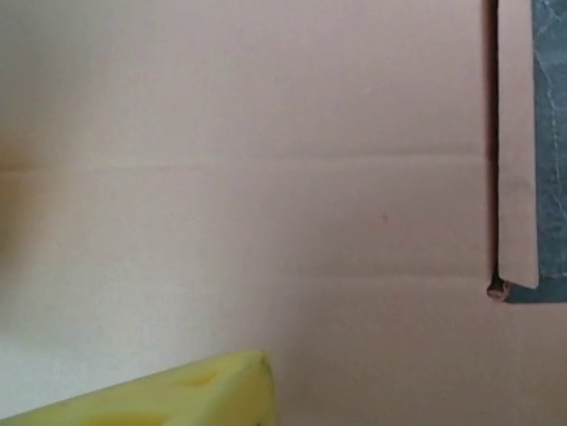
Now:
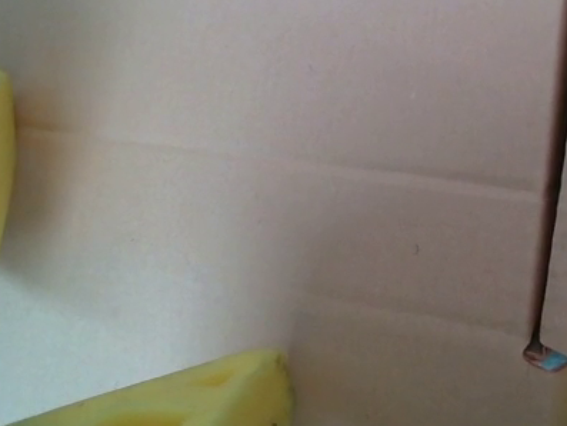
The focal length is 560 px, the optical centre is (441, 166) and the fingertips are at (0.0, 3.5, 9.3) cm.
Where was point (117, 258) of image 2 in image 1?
[100, 278]
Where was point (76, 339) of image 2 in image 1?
[57, 367]
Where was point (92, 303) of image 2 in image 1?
[74, 328]
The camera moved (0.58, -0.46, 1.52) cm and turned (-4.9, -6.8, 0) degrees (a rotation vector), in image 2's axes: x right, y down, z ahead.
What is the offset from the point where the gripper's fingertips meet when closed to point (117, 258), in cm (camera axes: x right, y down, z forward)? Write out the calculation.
In image 1: (100, 278)
Lens distortion: small
Corrected for the turn = (100, 278) rotated by (4.9, 6.8, 0) degrees = (189, 224)
Shift in x = 189 - 117 = 72 px
Pixels from centre = 189 - 441 = -252 px
Depth = (focal length × move right - pixels from centre × move ahead) / shift = (560 × 0.58 - (-252) × 1.52) / 72 = (324.8 - (-383.04)) / 72 = 707.84 / 72 = 9.8 cm
Right of the camera = (x - centre x) × depth / focal length = (117 - 441) × 9.8 / 560 = -5.7 cm
Down from the camera = (y - centre y) × depth / focal length = (258 - 166) × 9.8 / 560 = 1.6 cm
From the fingertips = (right, down, depth) - fingertips = (-5.7, 1.6, 9.8) - (0.0, 3.5, 9.3) = (-5.7, -1.9, 0.5) cm
Is that point where the fingertips would close? no
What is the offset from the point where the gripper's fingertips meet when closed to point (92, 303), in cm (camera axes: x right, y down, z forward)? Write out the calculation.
In image 1: (74, 328)
Lens distortion: small
Corrected for the turn = (74, 328) rotated by (4.9, 6.8, 0) degrees = (169, 268)
Shift in x = 169 - 92 = 77 px
Pixels from centre = 169 - 441 = -272 px
Depth = (focal length × move right - pixels from centre × move ahead) / shift = (560 × 0.58 - (-272) × 1.52) / 77 = (324.8 - (-413.44)) / 77 = 738.24 / 77 = 9.6 cm
Right of the camera = (x - centre x) × depth / focal length = (92 - 441) × 9.6 / 560 = -6.0 cm
Down from the camera = (y - centre y) × depth / focal length = (303 - 166) × 9.6 / 560 = 2.3 cm
From the fingertips = (right, down, depth) - fingertips = (-6.0, 2.3, 9.6) - (0.0, 3.5, 9.3) = (-6.0, -1.2, 0.3) cm
Is that point where the fingertips would close? no
